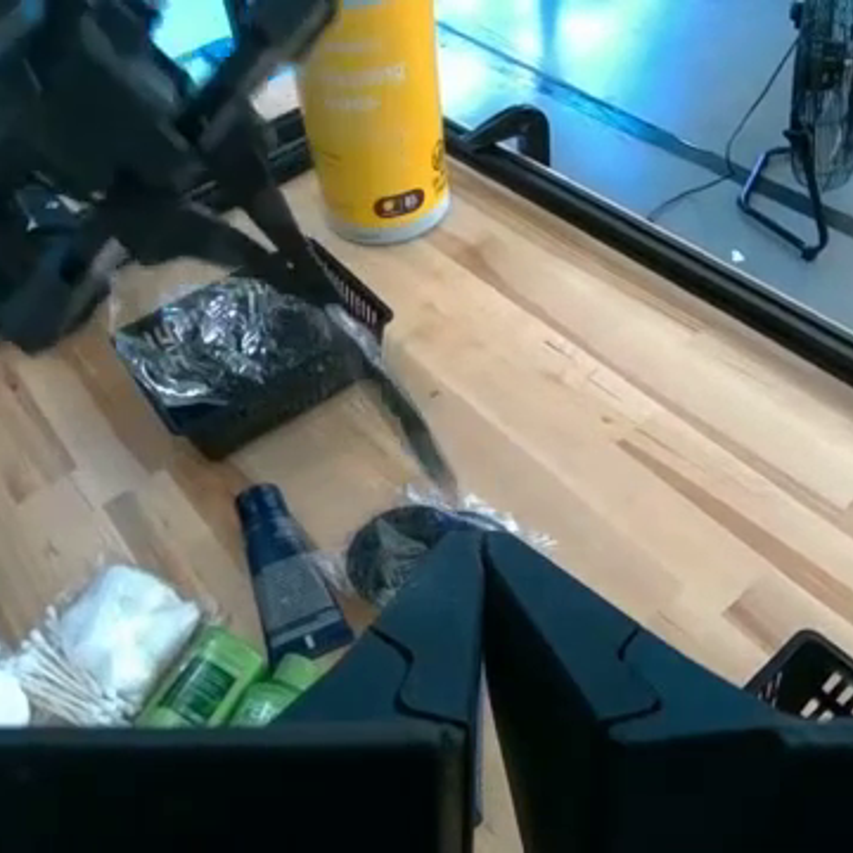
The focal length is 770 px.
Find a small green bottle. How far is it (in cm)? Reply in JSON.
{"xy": [219, 666], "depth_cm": 37.8}
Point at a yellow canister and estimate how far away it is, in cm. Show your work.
Pixel: (370, 103)
Edge pixels: (307, 126), (439, 115)
Size in the image = sqrt((439 - 307)**2 + (126 - 115)**2) = 132 px
Actual size ~ 9.8 cm
Distance = focal length * actual size / size in the image = 770 * 9.8 / 132 = 57.2 cm
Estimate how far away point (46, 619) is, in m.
0.431
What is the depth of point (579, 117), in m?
2.431
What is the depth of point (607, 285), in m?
0.569
